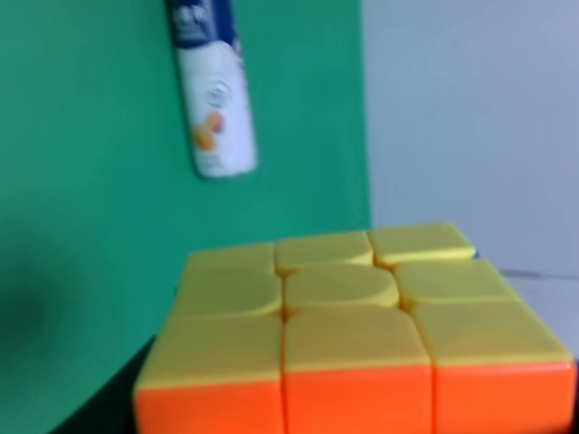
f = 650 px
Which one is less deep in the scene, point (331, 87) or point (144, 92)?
point (144, 92)
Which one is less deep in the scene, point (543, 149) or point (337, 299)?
point (337, 299)
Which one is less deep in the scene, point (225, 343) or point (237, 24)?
point (225, 343)
